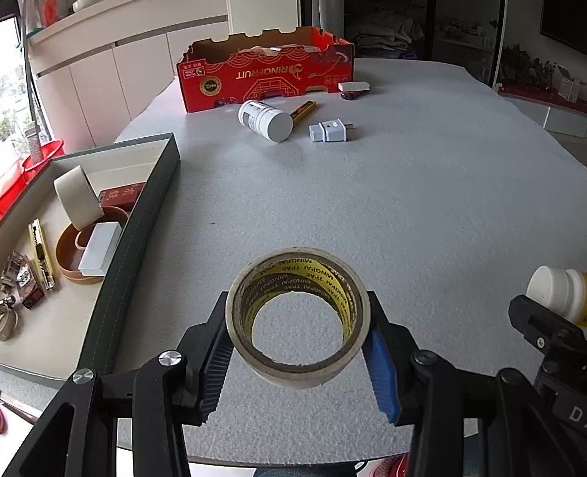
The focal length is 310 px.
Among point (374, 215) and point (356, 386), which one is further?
point (374, 215)

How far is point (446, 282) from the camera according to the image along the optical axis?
0.206m

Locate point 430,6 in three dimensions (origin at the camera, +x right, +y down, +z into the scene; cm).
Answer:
(67.0, -112.0, 105.2)

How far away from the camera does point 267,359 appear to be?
0.287 feet

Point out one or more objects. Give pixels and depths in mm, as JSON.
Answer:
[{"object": "red box", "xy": [265, 70], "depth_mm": 429}, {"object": "grey tray", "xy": [140, 226], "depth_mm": 234}, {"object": "white block", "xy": [98, 249], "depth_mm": 202}, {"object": "counter", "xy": [429, 192], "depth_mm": 279}, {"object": "plug", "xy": [329, 130], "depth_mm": 343}, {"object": "white bottle", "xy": [265, 120], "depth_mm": 336}]

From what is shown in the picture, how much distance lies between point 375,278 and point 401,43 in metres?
1.209

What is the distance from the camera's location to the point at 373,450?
0.131 metres

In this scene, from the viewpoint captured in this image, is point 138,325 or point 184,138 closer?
point 138,325

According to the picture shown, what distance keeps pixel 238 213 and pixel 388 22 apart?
1221 mm

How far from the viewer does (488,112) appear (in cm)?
42.9

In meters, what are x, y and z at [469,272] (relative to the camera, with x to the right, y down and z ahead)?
(0.137, 0.028, 0.209)

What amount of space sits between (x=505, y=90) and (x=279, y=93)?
166.2 centimetres

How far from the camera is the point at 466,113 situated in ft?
1.385

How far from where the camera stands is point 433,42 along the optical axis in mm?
1201

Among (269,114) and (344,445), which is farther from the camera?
(269,114)

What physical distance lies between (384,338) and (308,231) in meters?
0.168

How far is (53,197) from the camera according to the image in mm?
305

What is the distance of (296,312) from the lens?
199 mm
